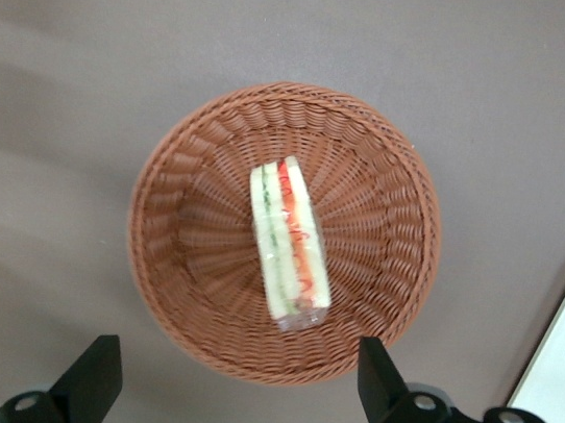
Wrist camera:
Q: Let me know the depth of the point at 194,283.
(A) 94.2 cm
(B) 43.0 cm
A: B
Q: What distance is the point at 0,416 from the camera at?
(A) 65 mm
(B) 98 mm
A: B
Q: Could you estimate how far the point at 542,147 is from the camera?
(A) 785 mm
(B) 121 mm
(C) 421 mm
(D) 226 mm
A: C
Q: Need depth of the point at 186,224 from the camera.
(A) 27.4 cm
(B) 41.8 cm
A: B
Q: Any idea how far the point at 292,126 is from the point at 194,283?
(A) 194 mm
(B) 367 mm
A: A
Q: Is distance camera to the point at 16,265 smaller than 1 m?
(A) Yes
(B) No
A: A
